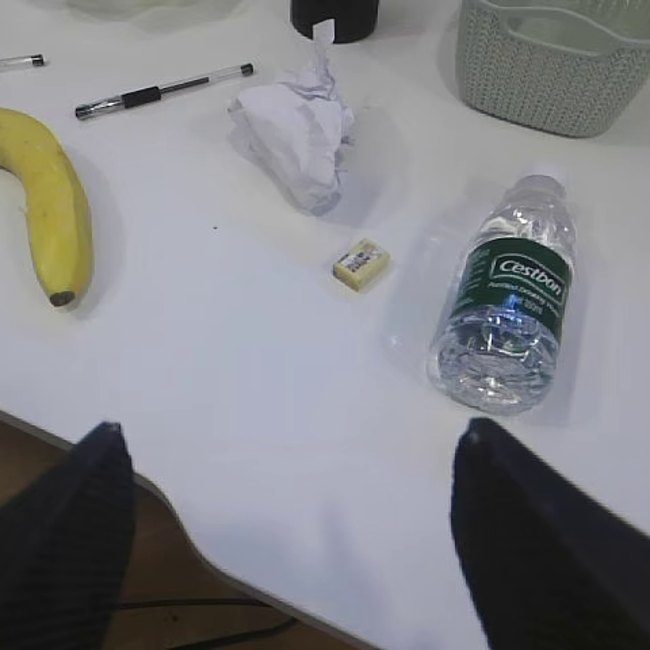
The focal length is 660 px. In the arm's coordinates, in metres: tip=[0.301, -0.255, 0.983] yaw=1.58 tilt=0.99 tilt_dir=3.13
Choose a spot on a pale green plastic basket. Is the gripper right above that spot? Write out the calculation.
Pale green plastic basket: at (557, 67)
Going straight down, the gripper lands at: (268, 611)
Gap right in the image: about 0.203 m
Gap up in the image: about 0.345 m
Image right, in the arm's axes = (cos(yaw), sin(yaw)) = (cos(1.58), sin(1.58)) = (-0.009, 1.000)
Image up, in the arm's axes = (-sin(yaw), cos(yaw)) = (-1.000, -0.009)
Move = gap right * image right + gap up * image up = 0.203 * (-0.009, 1.000) + 0.345 * (-1.000, -0.009) = (-0.347, 0.200) m
Target = tip + move = (0.301, -0.255) + (-0.347, 0.200) = (-0.046, -0.055) m
Distance to move = sqrt((-0.347)^2 + 0.200^2) = 0.401 m
Lined up (within 0.02 m)? 0.401 >= 0.02, so no
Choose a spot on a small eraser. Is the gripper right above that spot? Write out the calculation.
Small eraser: at (362, 264)
Going straight down, the gripper lands at: (268, 611)
Gap right in the image: about 0.059 m
Gap up in the image: about 0.199 m
Image right, in the arm's axes = (cos(yaw), sin(yaw)) = (cos(1.58), sin(1.58)) = (-0.009, 1.000)
Image up, in the arm's axes = (-sin(yaw), cos(yaw)) = (-1.000, -0.009)
Move = gap right * image right + gap up * image up = 0.059 * (-0.009, 1.000) + 0.199 * (-1.000, -0.009) = (-0.200, 0.057) m
Target = tip + move = (0.301, -0.255) + (-0.200, 0.057) = (0.101, -0.198) m
Distance to move = sqrt((-0.200)^2 + 0.057^2) = 0.208 m
Lined up (within 0.02 m)? 0.208 >= 0.02, so no
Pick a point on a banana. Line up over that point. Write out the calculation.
Banana: at (6, 138)
Going straight down, the gripper lands at: (268, 611)
Gap right in the image: about -0.175 m
Gap up in the image: about 0.291 m
Image right, in the arm's axes = (cos(yaw), sin(yaw)) = (cos(1.58), sin(1.58)) = (-0.009, 1.000)
Image up, in the arm's axes = (-sin(yaw), cos(yaw)) = (-1.000, -0.009)
Move = gap right * image right + gap up * image up = -0.175 * (-0.009, 1.000) + 0.291 * (-1.000, -0.009) = (-0.289, -0.178) m
Target = tip + move = (0.301, -0.255) + (-0.289, -0.178) = (0.012, -0.433) m
Distance to move = sqrt((-0.289)^2 + (-0.178)^2) = 0.339 m
Lined up already (within 0.02 m)? 0.339 >= 0.02, so no
